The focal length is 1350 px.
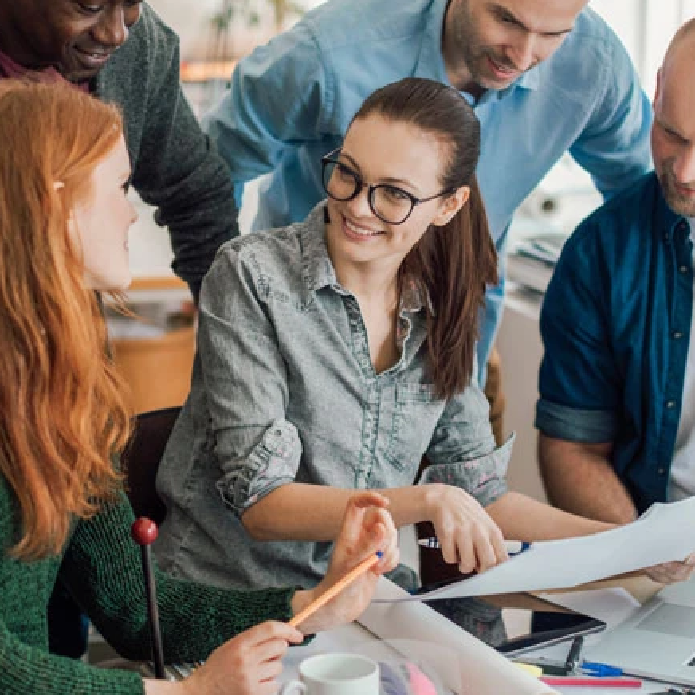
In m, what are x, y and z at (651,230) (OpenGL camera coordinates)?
(0.45, 0.17, -1.99)

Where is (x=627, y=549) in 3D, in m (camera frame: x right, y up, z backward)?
(0.30, -0.22, -1.45)

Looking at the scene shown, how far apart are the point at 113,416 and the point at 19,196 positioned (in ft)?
0.87

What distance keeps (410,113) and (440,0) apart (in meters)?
0.55

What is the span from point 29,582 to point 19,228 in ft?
1.11

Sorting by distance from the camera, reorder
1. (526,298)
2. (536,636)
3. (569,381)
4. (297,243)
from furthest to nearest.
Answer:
(526,298) > (569,381) > (297,243) > (536,636)

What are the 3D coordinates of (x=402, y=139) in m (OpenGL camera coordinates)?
(0.07, 0.25, -1.63)

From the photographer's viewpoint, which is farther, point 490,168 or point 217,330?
point 490,168

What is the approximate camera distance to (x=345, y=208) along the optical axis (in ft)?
5.34

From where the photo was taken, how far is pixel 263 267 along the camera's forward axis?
5.41ft

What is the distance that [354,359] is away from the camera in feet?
5.46

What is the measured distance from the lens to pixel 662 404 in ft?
6.39

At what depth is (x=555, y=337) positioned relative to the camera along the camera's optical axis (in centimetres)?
205

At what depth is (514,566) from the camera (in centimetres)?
137

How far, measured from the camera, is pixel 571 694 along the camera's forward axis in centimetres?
131

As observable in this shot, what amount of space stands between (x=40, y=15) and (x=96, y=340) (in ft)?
1.92

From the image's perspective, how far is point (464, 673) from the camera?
128cm

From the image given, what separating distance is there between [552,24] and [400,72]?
31 centimetres

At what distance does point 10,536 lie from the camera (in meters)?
1.26

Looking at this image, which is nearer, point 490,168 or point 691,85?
point 691,85

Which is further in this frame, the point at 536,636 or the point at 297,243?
the point at 297,243

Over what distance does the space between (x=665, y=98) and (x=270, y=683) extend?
41.5 inches

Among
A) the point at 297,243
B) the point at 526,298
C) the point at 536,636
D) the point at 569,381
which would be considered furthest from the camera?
the point at 526,298
